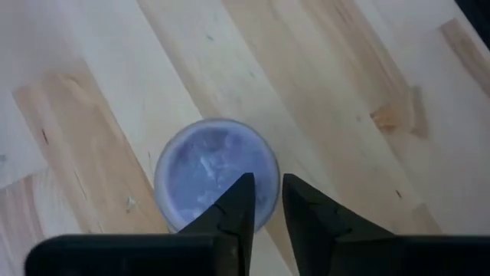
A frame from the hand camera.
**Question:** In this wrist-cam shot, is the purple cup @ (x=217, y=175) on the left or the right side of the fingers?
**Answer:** Left.

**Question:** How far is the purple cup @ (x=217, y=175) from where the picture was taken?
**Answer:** Roughly 11 centimeters.

